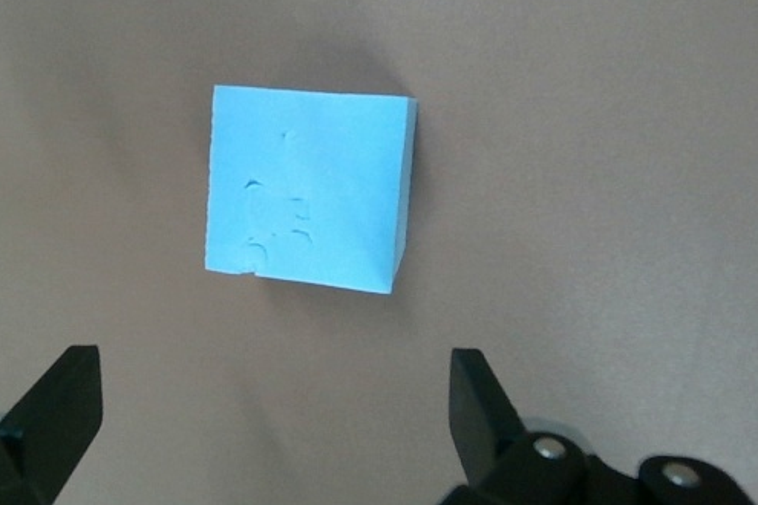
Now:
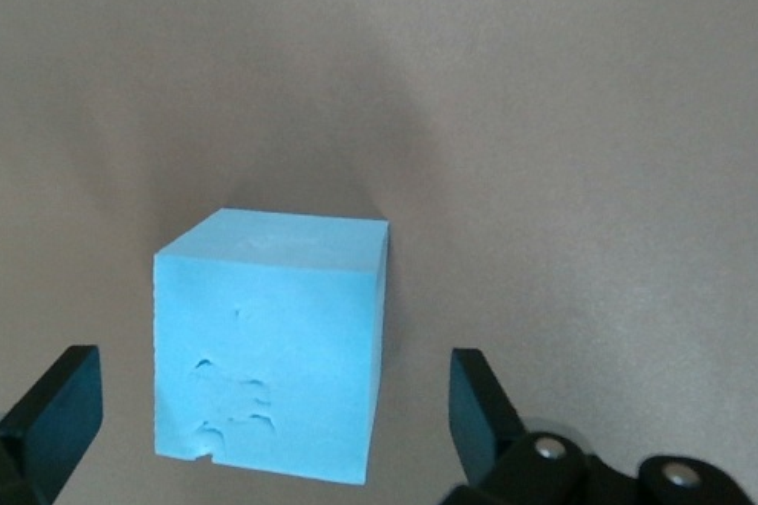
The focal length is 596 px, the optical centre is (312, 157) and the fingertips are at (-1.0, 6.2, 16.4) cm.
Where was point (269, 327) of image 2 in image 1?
[312, 148]
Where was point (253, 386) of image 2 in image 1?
[295, 203]
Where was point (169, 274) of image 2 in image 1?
[226, 103]
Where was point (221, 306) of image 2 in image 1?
[270, 130]
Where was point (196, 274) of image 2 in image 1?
[249, 102]
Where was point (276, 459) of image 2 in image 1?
[312, 270]
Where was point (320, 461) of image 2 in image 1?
[352, 272]
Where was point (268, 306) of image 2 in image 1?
[312, 130]
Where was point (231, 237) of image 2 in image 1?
[278, 88]
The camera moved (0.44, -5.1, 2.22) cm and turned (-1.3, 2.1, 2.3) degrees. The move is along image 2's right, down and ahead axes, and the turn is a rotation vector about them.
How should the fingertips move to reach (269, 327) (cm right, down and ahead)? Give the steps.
Same point in image 1: (312, 148)
Lens distortion: small
Corrected for the turn = (312, 148) rotated by (1.3, -2.1, -2.3) degrees = (290, 135)
Parallax in y = 135 - 327 = -192 px
Pixels from centre = 135 - 157 = -22 px
Depth = (focal length * move down - pixels from centre * move ahead) / parallax = (596 * (-5.1) - (-22) * 2.22) / (-192) = (-3039.6 - (-48.84)) / (-192) = -2990.76 / (-192) = 15.6 cm
Right of the camera = (x - centre x) * depth / focal length = (269 - 312) * 15.6 / 596 = -1.1 cm
Down from the camera = (y - centre y) * depth / focal length = (327 - 157) * 15.6 / 596 = 4.4 cm
Offset = (right, down, depth) - fingertips = (-1.1, 4.4, 15.6) - (-1.0, 6.2, 16.4) = (-0.1, -1.8, -0.8) cm
Between the fingers? no
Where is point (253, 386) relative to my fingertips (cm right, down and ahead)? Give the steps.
Same point in image 1: (295, 203)
Lens distortion: small
Corrected for the turn = (295, 203) rotated by (1.3, -2.1, -2.3) degrees = (275, 191)
Parallax in y = 191 - 386 = -195 px
Pixels from centre = 191 - 157 = 34 px
Depth = (focal length * move down - pixels from centre * move ahead) / parallax = (596 * (-5.1) - 34 * 2.22) / (-195) = (-3039.6 - 75.48) / (-195) = -3115.08 / (-195) = 16.0 cm
Right of the camera = (x - centre x) * depth / focal length = (253 - 312) * 16.0 / 596 = -1.6 cm
Down from the camera = (y - centre y) * depth / focal length = (386 - 157) * 16.0 / 596 = 6.1 cm
Offset = (right, down, depth) - fingertips = (-1.6, 6.1, 16.0) - (-1.0, 6.2, 16.4) = (-0.6, -0.1, -0.4) cm
Between the fingers? yes
